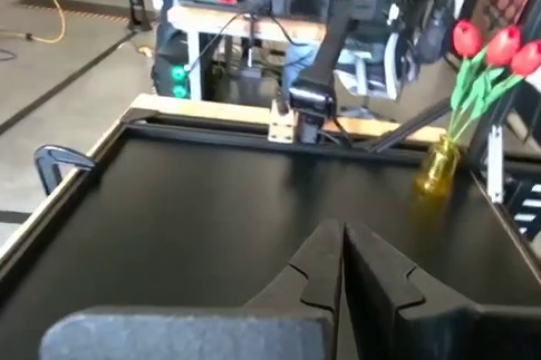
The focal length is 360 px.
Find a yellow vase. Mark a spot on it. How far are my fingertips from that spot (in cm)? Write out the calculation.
Where the fingertips would meet: at (344, 239), depth: about 11.0 cm
Yellow vase: at (434, 178), depth: about 67.9 cm
Ahead = object depth - fingertip depth = 67.9 - 11.0 = 56.9 cm
Right of the fingertips: about 22.1 cm
Down from the fingertips: about -1.4 cm
Distance = sqrt(ahead^2 + right^2 + down^2) = sqrt(56.9^2 + 22.1^2 + (-1.4)^2) = 61.1 cm
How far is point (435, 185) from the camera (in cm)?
68.2
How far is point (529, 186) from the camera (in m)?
0.799
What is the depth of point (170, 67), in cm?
209.1
